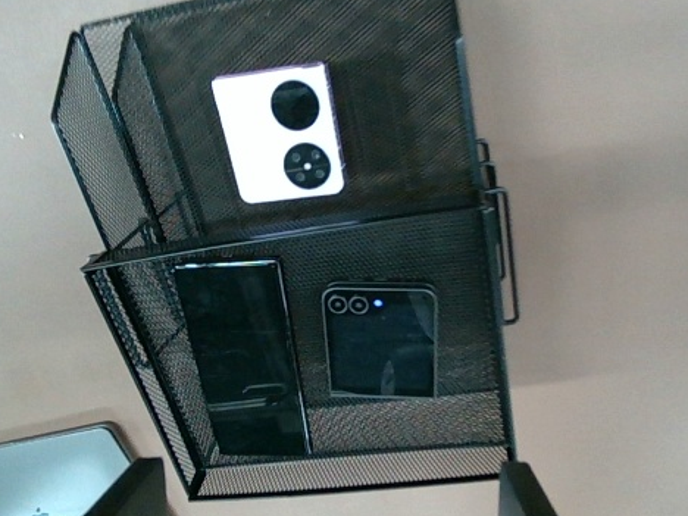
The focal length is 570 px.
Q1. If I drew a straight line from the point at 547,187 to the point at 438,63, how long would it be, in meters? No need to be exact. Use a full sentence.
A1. Taking depth into account, the point at 547,187 and the point at 438,63 are 0.13 m apart.

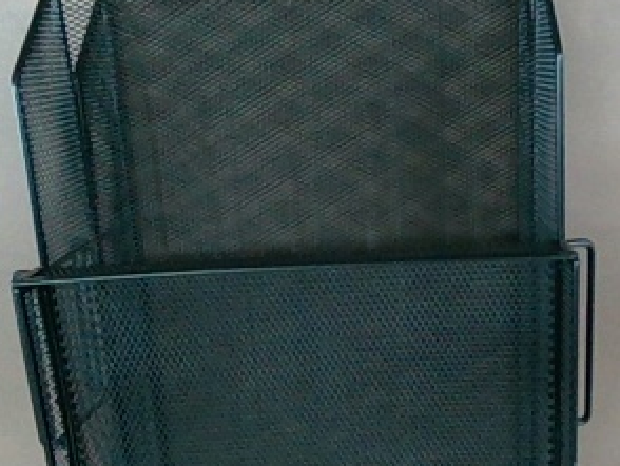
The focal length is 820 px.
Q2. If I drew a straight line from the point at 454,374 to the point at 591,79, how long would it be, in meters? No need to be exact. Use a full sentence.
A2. Taking depth into account, the point at 454,374 and the point at 591,79 are 0.20 m apart.

